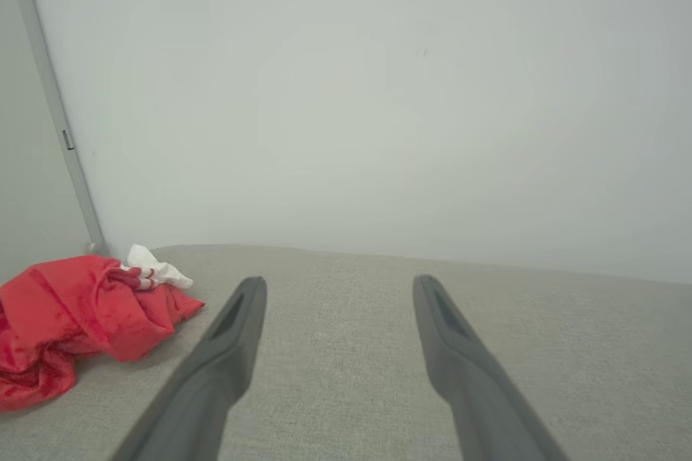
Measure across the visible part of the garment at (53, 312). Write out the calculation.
True span ≈ 8.5 cm
Edges: (35, 264), (74, 365)
Span in the image = √((74 - 35)² + (365 - 264)²) = 108 px
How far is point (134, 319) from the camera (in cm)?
27.0
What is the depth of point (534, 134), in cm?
57.8
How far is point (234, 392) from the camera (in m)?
0.08
